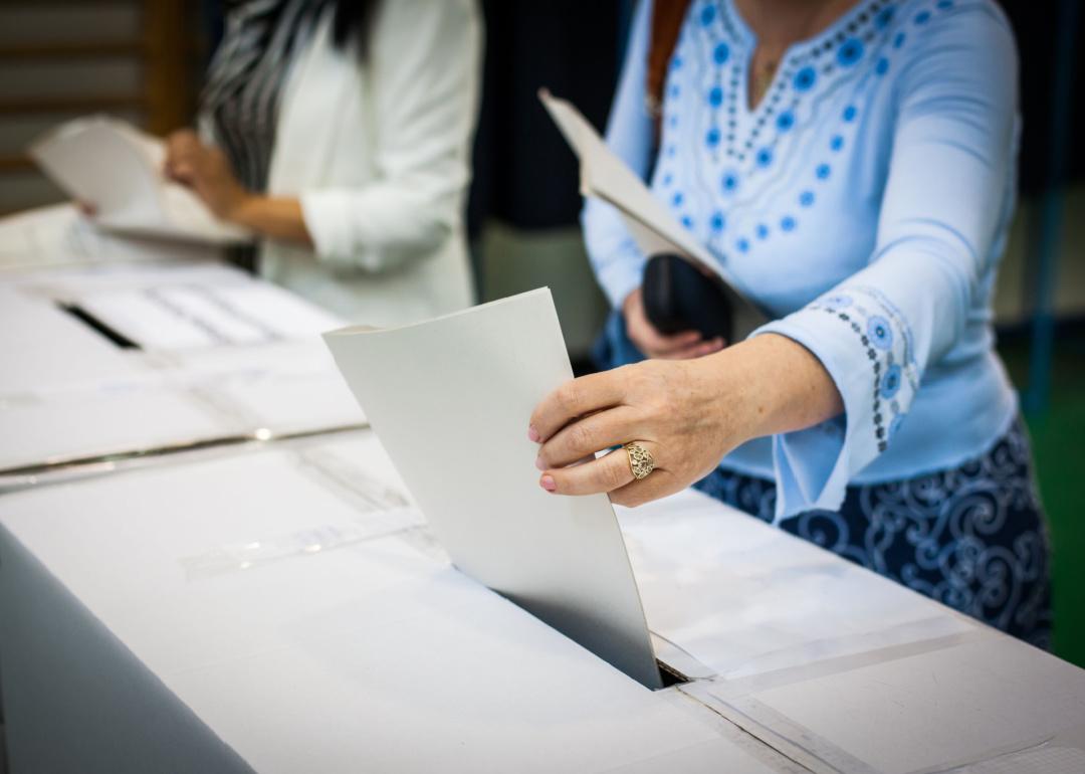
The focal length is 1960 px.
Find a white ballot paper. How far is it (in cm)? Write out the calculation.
Position in the image: (493, 471)
Endpoints: (412, 325), (650, 687)
Size in pixels = sqrt((650 - 412)**2 + (687 - 325)**2) = 433 px
True size ~ 28.1 cm
Distance from the camera = focal length * true size / size in pixels = 1960 * 28.1 / 433 = 127.2 cm
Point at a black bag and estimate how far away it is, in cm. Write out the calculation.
Position in the image: (686, 299)
Endpoints: (645, 269), (731, 333)
Size in pixels = sqrt((731 - 645)**2 + (333 - 269)**2) = 107 px
True size ~ 9.1 cm
Distance from the camera = focal length * true size / size in pixels = 1960 * 9.1 / 107 = 166.7 cm
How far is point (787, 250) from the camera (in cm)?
163.1
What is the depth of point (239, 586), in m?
1.359
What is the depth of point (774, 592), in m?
1.368
